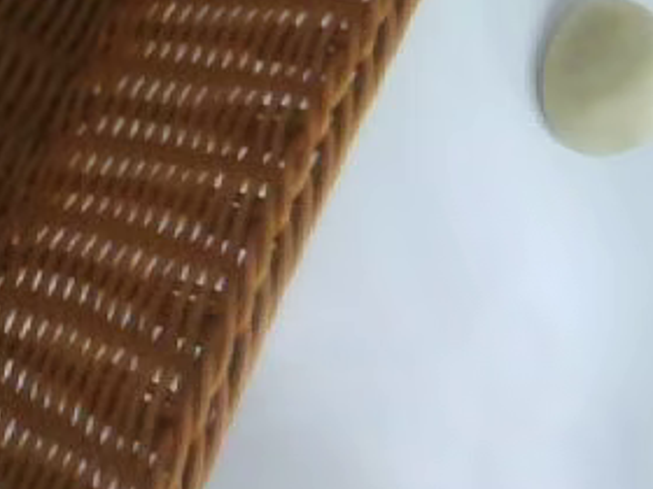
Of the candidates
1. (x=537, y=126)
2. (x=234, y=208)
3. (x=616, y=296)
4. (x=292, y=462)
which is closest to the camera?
(x=234, y=208)

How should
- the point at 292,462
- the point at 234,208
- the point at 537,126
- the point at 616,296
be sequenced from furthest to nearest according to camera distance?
the point at 616,296 > the point at 537,126 > the point at 292,462 > the point at 234,208

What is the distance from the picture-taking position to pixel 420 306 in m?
0.467

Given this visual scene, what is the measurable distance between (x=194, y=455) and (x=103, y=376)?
1.32 inches

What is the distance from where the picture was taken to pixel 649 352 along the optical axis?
23.27 inches

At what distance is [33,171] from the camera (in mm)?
322

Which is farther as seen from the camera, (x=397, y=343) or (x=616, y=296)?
(x=616, y=296)

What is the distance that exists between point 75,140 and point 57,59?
0.077 feet

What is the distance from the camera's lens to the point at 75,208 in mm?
314

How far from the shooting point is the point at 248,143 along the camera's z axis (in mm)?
293

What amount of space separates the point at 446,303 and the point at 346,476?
78 mm

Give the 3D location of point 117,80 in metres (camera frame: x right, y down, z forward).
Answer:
(-0.058, -0.045, 0.325)

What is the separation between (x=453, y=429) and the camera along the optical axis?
0.494m

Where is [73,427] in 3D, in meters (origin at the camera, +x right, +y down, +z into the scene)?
(-0.059, 0.042, 0.283)

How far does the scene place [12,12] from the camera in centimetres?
31.3

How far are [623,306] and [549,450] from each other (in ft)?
0.254

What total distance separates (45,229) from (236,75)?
0.217 ft

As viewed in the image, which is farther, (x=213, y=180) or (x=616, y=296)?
(x=616, y=296)

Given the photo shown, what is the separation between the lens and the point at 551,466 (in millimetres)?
549

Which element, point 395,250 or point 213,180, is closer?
point 213,180

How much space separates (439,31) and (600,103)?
86 millimetres

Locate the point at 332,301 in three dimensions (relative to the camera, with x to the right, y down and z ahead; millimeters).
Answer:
(2, 20, 432)

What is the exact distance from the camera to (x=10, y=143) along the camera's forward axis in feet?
1.044
